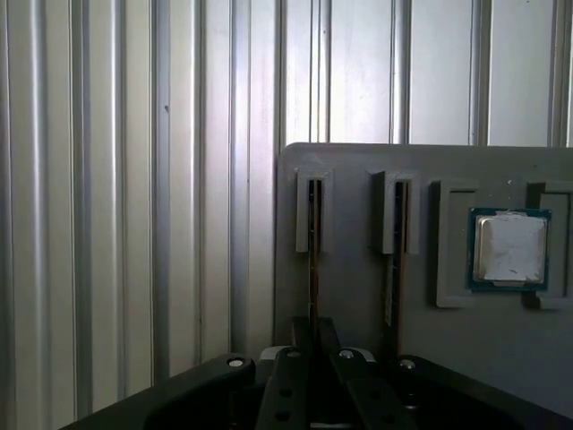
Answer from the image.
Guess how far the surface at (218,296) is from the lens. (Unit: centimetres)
Roughly 17.7 centimetres.
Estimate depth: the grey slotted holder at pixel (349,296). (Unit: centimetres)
Roughly 16.9 centimetres.
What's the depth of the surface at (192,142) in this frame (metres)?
Roughly 0.174 metres.
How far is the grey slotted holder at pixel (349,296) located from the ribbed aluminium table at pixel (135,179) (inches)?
Roughly 4.7 inches.
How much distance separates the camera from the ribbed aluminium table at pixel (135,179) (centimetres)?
Roughly 17.5 centimetres.
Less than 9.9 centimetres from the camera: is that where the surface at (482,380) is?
No.
